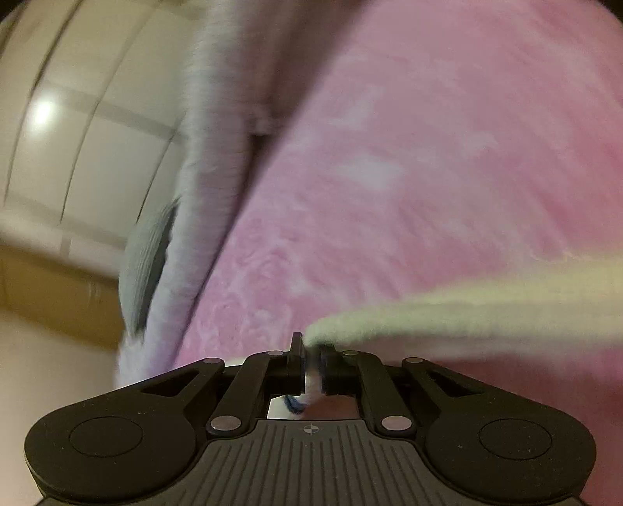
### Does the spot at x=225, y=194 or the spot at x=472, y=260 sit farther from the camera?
the spot at x=225, y=194

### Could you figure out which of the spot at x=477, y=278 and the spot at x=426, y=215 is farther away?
the spot at x=426, y=215

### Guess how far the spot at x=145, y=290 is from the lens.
approx. 653 millimeters

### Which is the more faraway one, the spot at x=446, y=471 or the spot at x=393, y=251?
the spot at x=393, y=251

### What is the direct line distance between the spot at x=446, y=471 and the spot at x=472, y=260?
approx. 170 millimeters

